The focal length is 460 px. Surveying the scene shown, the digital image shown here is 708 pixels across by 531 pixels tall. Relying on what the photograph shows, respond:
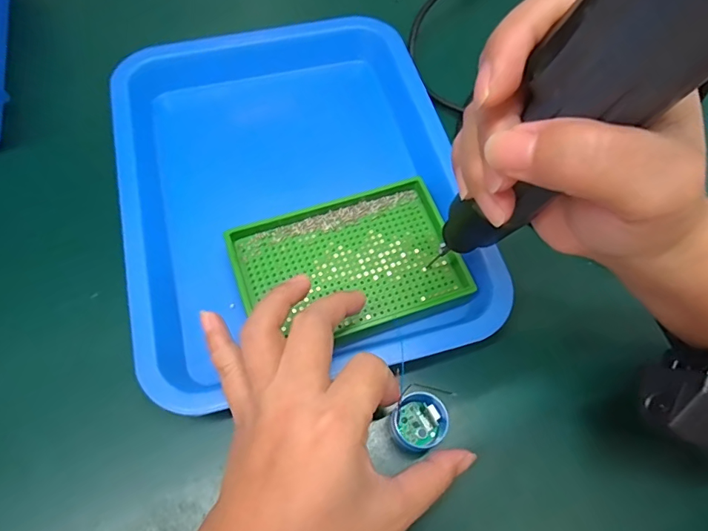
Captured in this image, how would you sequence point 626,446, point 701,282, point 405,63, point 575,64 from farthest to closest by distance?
point 405,63, point 626,446, point 701,282, point 575,64

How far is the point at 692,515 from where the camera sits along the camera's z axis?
256 mm

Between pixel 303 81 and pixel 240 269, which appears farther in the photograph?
pixel 303 81

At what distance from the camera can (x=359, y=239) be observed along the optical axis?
0.30m

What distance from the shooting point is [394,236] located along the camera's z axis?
0.31m

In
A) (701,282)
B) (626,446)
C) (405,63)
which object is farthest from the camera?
(405,63)

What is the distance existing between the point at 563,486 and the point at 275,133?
33.8cm

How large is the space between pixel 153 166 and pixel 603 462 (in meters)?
0.35

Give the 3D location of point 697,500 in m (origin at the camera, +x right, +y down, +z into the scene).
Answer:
(0.196, 0.134, 0.257)

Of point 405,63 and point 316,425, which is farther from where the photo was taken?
point 405,63

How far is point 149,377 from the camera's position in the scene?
0.807 ft

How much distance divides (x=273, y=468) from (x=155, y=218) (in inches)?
7.68

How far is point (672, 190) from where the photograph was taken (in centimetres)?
13.2

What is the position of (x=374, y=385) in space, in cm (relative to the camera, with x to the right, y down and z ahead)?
(0.9, 5.5, 20.7)

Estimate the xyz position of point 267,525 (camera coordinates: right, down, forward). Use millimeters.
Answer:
(-36, 107, 185)

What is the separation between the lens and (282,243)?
0.982 feet

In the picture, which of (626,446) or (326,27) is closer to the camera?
(626,446)

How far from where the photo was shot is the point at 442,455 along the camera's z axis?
22.9 cm

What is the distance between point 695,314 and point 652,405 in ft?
0.15

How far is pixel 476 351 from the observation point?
293mm

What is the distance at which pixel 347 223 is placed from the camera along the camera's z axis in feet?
1.01

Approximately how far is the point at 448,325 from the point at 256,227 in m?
0.14

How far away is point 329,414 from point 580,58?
15.3 cm
